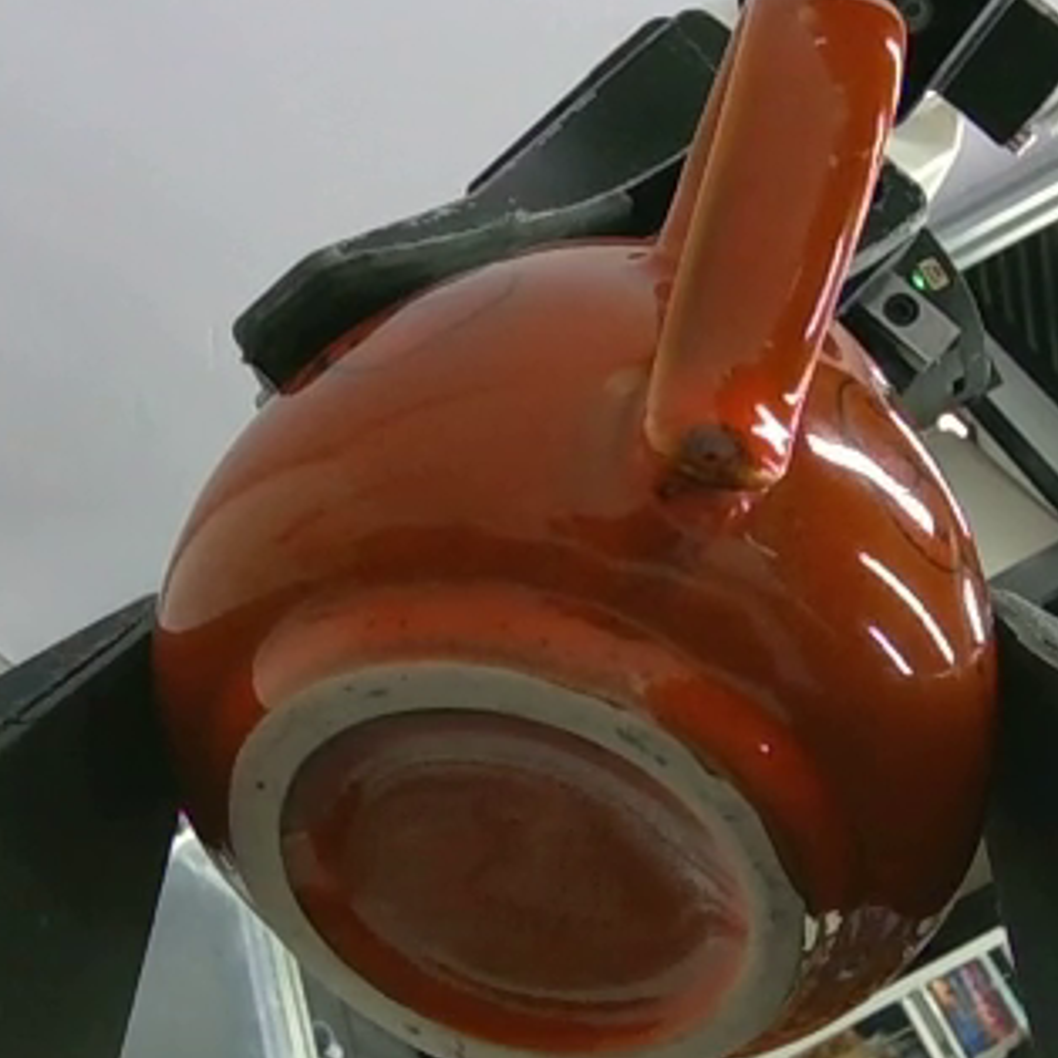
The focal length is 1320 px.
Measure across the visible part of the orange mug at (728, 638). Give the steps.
Actual size ≈ 7.1 cm
Endpoints: (428, 291), (953, 897)
Apparent size = √((953 - 428)² + (897 - 291)²) = 802 px
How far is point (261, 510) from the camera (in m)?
0.111
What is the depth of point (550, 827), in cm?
10.9
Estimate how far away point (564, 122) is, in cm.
20.5
